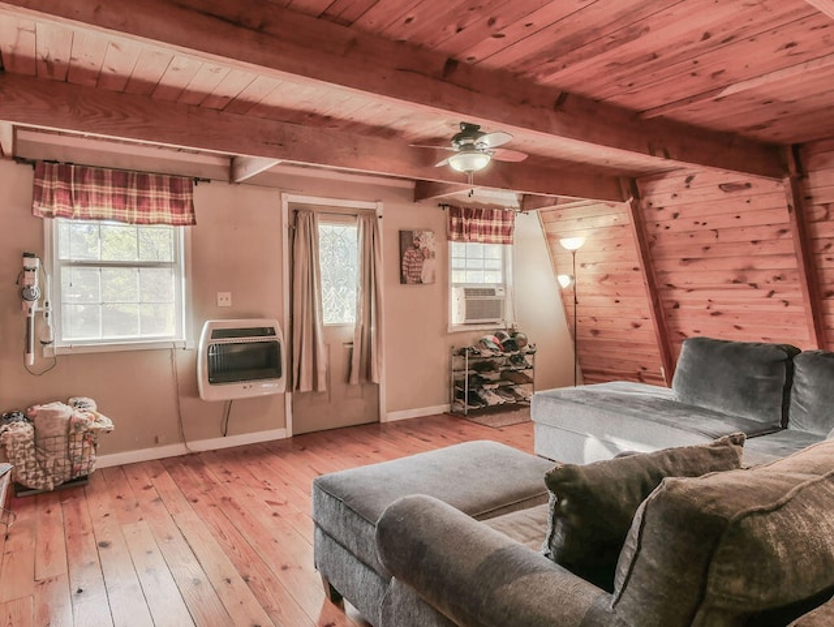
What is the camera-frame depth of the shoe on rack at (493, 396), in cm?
596.9
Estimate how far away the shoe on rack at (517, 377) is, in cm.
633.2
